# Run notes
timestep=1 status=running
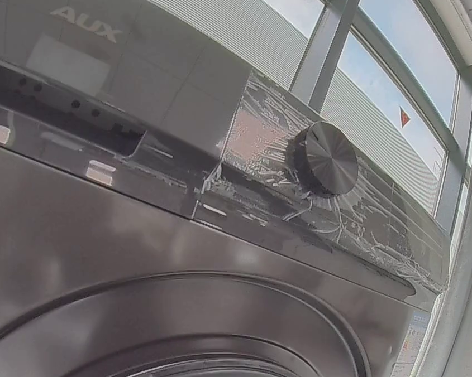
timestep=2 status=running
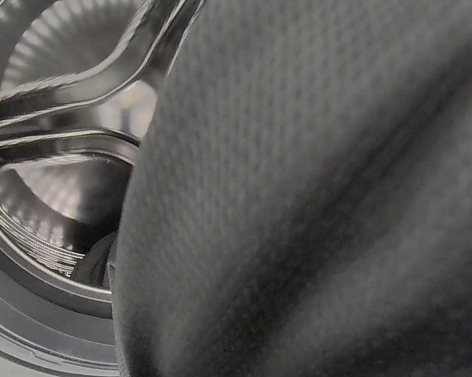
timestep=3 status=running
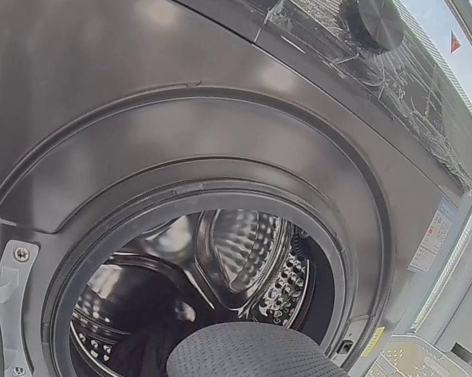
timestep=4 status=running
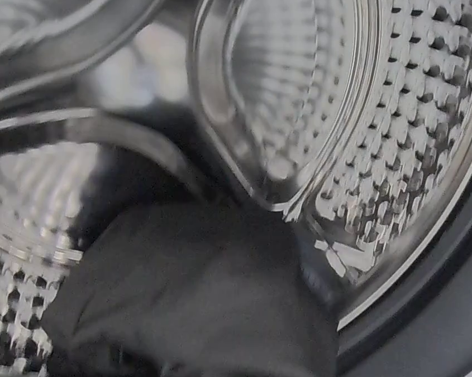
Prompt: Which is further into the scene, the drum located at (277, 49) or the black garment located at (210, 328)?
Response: The drum.

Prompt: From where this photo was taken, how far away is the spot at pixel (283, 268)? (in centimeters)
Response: 15.9 cm.

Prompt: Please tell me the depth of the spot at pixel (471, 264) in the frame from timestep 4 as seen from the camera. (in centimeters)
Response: 11.7 cm.

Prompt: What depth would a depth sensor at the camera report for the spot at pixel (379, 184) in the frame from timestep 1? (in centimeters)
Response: 27.0 cm.

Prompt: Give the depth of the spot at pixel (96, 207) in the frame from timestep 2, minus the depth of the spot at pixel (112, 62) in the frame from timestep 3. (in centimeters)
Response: 25.2 cm.

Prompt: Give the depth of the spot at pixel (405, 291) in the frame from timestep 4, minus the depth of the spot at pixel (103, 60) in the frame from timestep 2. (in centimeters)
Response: -21.6 cm.

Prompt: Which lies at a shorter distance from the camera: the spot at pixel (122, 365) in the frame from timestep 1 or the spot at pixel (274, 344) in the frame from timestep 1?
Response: The spot at pixel (122, 365) in the frame from timestep 1.

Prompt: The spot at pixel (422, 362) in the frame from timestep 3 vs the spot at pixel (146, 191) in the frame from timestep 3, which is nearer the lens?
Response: The spot at pixel (146, 191) in the frame from timestep 3.

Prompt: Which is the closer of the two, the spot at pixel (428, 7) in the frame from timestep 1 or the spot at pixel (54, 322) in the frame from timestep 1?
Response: The spot at pixel (54, 322) in the frame from timestep 1.

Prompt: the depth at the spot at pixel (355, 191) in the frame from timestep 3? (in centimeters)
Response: 27.8 cm.

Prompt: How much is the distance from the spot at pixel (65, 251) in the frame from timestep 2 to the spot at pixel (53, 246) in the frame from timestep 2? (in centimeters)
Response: 2.0 cm.

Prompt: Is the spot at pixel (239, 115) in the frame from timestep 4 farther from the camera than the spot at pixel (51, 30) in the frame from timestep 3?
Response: Yes.

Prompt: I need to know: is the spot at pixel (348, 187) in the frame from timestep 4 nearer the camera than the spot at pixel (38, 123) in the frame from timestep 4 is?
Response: No.

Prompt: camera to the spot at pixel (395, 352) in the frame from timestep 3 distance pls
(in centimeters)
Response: 77.6 cm.

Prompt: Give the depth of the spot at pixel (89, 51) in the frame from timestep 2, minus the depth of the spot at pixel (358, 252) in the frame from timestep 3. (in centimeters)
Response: 5.5 cm.

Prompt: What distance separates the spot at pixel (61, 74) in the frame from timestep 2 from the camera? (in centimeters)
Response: 35.0 cm.

